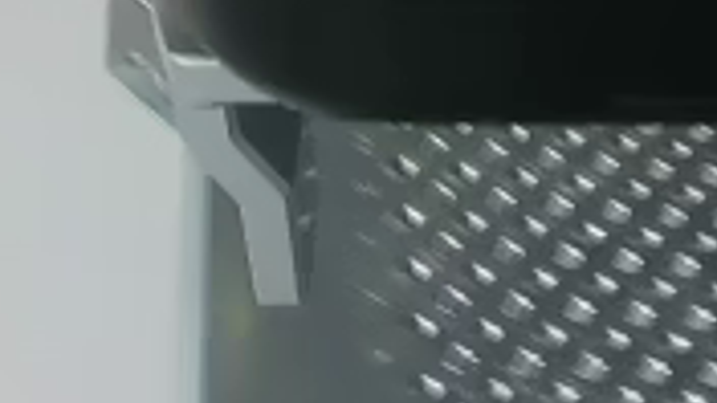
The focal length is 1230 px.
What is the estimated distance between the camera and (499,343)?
14.14 inches

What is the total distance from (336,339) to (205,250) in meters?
0.046

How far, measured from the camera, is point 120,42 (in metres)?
0.449

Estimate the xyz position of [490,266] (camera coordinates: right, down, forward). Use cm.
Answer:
(4.0, 2.0, 37.6)

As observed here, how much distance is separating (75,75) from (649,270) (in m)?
0.207

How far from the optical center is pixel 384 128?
0.403m

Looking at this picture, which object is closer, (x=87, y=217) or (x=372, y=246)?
(x=372, y=246)

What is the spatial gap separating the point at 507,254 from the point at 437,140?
4.6 centimetres

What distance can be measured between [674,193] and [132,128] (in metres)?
0.184

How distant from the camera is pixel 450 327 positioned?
0.359m

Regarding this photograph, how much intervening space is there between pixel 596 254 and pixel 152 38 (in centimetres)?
17.5

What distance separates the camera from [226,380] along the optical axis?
335mm

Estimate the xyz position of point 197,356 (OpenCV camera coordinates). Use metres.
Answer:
(-0.044, 0.042, 0.340)

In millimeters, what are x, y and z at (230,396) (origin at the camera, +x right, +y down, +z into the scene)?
(-34, 52, 332)

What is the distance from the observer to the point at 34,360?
35.8cm

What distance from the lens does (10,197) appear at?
1.306 ft

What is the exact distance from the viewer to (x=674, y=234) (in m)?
0.399

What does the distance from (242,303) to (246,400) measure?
3.1 cm

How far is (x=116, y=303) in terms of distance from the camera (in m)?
0.377
